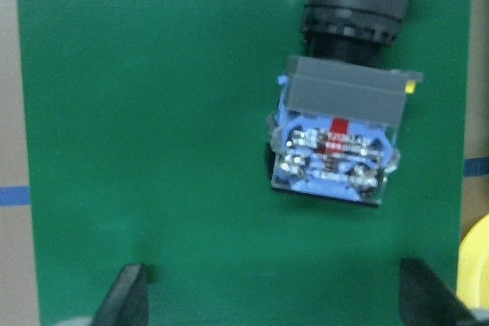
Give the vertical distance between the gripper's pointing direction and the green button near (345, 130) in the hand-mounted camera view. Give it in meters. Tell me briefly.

About 0.059 m up.

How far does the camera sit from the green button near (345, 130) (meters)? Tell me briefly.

Looks like 0.121 m.

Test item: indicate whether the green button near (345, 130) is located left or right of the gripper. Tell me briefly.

It's right for the green button near (345, 130).

